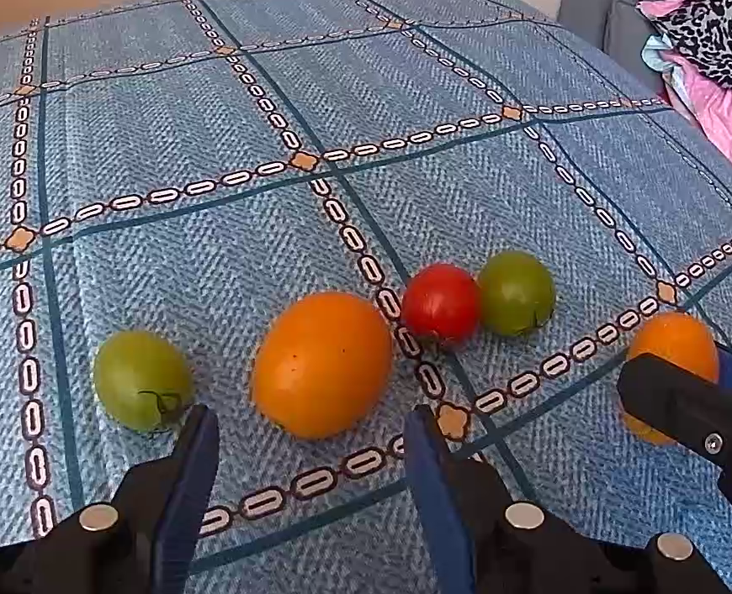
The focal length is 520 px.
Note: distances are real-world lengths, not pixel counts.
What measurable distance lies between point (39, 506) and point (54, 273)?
8.6cm

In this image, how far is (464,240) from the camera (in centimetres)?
20.7

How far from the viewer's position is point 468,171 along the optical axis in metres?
0.23

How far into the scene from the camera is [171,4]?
339 mm

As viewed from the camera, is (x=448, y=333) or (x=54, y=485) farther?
(x=448, y=333)

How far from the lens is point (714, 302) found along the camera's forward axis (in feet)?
0.67

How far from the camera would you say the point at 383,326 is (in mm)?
144

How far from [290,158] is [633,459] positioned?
184 mm

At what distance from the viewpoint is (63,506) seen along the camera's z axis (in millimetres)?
116

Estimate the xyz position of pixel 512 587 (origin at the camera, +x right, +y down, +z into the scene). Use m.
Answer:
(0.023, 0.043, 0.066)

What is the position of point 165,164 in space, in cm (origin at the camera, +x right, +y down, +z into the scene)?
(-8.5, -5.8, 20.6)

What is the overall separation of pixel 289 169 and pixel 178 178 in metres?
0.05

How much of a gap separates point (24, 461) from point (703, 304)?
27.2cm

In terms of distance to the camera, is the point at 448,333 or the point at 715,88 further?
the point at 715,88

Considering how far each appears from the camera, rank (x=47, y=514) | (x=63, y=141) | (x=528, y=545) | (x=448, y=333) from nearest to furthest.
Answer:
(x=528, y=545) → (x=47, y=514) → (x=448, y=333) → (x=63, y=141)

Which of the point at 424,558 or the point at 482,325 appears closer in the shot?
the point at 424,558

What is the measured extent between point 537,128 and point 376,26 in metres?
0.15

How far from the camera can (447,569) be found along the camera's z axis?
78 millimetres

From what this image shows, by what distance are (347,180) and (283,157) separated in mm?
30

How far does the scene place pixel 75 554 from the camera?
59 mm

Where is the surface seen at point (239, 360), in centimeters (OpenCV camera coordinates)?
(-3.9, 2.0, 15.8)

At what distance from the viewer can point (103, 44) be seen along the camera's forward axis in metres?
0.28

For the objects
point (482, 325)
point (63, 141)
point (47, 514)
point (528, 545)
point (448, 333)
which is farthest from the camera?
point (63, 141)
